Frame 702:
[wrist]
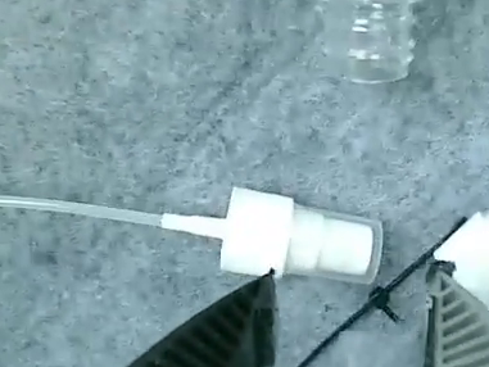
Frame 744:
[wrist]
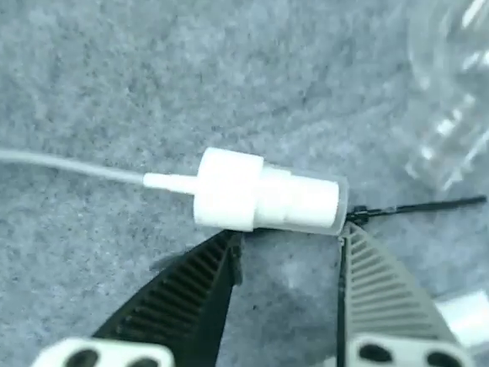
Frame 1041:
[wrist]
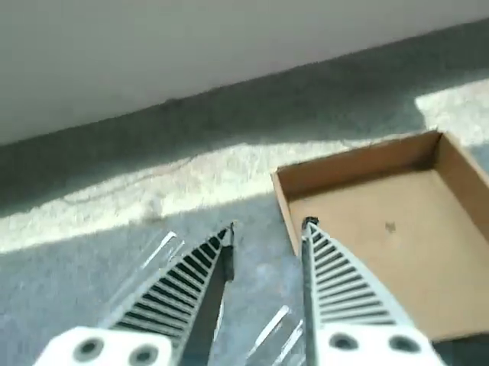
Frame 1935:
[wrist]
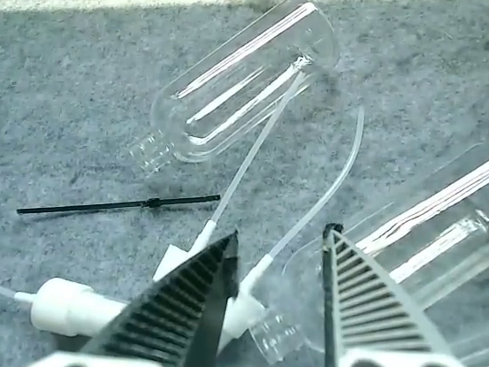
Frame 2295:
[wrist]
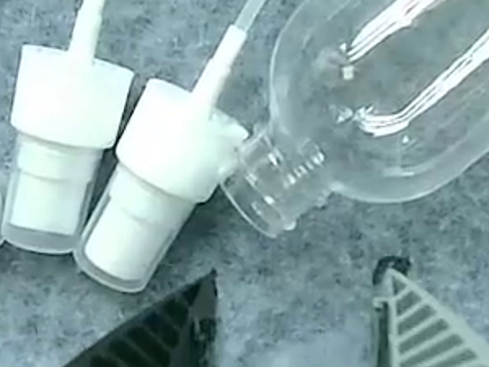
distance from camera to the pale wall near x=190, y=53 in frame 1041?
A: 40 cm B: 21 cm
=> A
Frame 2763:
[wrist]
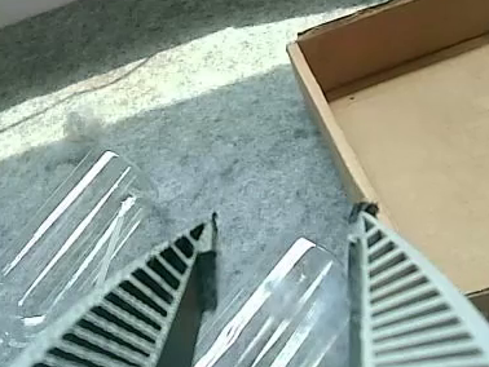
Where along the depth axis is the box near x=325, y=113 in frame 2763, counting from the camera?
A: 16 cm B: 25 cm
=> B
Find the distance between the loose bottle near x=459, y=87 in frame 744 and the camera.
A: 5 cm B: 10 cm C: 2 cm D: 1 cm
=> B
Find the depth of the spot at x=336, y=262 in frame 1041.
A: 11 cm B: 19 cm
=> A
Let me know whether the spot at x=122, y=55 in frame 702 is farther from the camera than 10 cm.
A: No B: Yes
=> B
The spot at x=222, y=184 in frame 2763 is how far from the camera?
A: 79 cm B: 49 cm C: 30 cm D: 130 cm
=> C
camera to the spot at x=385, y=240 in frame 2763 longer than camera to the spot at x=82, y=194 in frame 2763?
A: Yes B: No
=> B
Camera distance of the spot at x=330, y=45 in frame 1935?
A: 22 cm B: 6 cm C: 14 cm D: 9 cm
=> A
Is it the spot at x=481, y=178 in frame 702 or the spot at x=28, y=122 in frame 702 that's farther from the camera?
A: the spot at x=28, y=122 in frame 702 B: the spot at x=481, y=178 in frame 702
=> A
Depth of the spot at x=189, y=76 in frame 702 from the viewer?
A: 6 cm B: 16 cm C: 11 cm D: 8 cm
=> B
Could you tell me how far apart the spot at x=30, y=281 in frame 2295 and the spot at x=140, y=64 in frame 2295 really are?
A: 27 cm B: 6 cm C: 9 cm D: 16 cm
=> B
